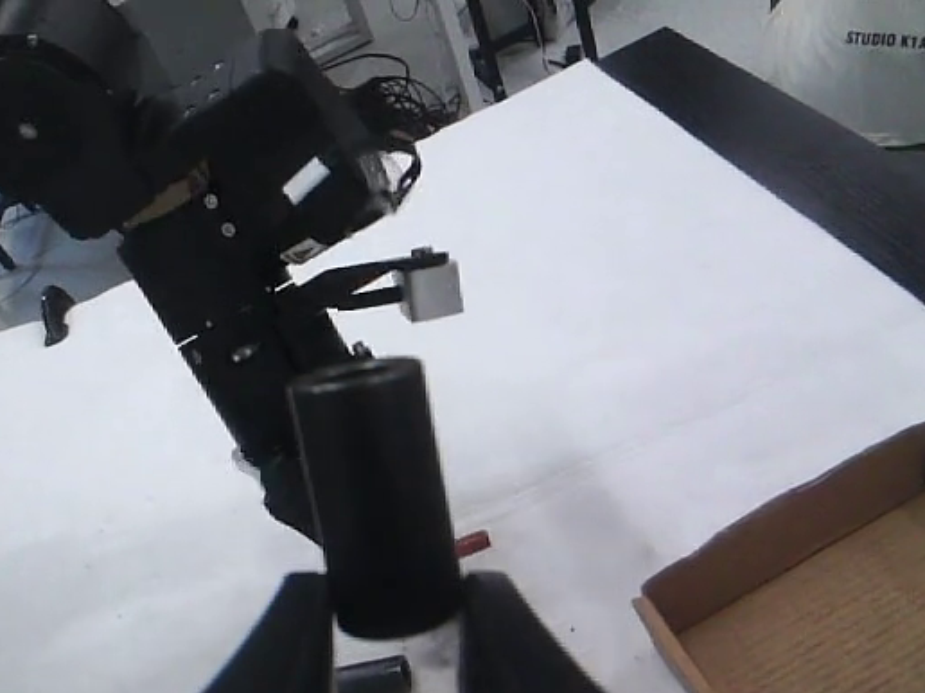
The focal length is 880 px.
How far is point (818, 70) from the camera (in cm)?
137.4
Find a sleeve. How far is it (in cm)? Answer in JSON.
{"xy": [374, 496], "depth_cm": 11.0}
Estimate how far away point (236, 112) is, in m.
0.293
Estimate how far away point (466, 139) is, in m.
0.745
